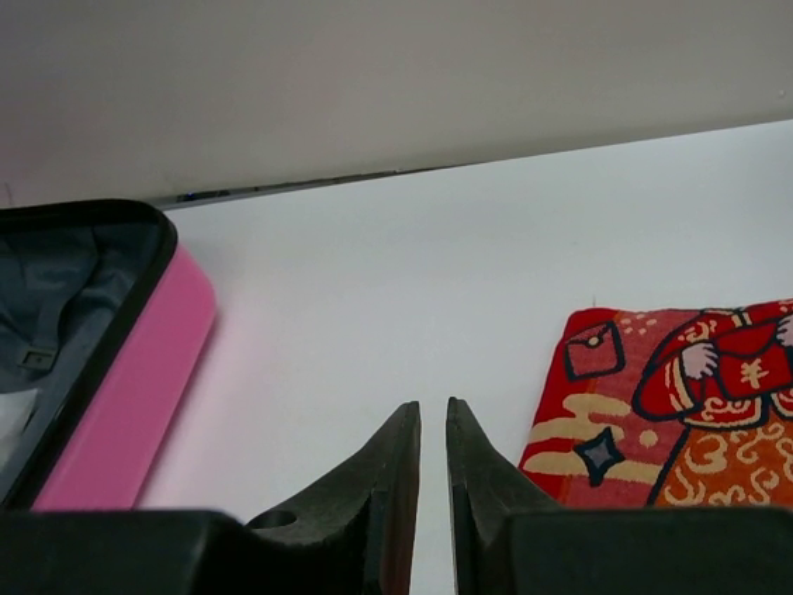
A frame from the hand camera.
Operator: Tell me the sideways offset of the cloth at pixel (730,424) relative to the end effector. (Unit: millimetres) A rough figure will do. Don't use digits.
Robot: right one hundred seventy-four millimetres
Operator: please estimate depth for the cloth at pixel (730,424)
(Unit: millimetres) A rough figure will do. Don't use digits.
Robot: three hundred thirty-five millimetres
